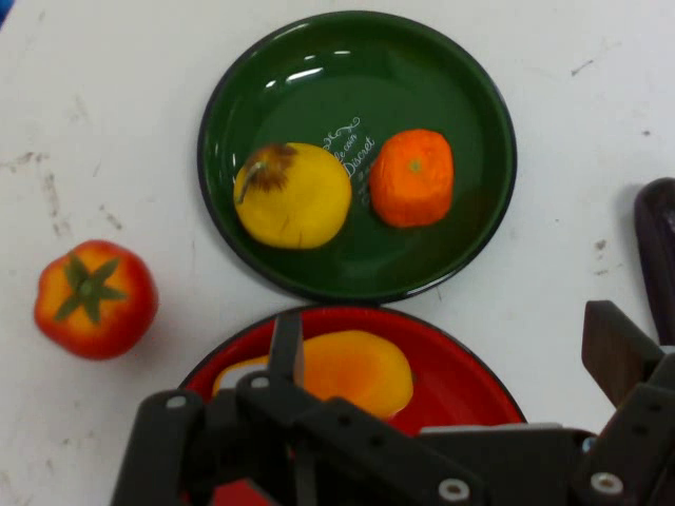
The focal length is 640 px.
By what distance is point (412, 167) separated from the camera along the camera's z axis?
41.9 cm

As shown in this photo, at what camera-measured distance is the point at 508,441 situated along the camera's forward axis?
11.2 centimetres

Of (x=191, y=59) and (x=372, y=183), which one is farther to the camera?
(x=191, y=59)

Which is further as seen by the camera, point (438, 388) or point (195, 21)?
point (195, 21)

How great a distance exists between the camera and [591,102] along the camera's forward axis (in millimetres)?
488

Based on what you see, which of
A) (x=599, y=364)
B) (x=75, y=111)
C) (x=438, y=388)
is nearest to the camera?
(x=599, y=364)

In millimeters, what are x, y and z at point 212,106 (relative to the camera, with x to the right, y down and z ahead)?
(-89, -103, 453)

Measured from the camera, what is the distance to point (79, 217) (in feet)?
1.517

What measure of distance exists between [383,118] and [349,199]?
8.9cm

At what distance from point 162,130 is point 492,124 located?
0.796ft

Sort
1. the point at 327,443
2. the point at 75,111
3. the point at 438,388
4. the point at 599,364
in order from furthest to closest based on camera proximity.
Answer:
the point at 75,111, the point at 438,388, the point at 599,364, the point at 327,443

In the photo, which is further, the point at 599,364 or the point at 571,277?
the point at 571,277

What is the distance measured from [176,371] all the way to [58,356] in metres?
0.080

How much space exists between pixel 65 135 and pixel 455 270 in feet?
0.998

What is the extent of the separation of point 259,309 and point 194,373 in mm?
68

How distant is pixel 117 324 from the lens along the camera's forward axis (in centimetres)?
38.3

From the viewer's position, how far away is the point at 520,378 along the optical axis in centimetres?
43.0

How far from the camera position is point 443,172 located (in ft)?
1.377

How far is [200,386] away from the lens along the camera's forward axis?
39.2cm

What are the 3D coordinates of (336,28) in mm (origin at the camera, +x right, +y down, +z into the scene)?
(-1, -168, 481)

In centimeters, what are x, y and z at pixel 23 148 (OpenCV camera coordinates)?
(-23.4, -7.8, 47.9)

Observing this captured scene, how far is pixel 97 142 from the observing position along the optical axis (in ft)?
1.573

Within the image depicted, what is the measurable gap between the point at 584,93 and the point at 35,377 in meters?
0.445
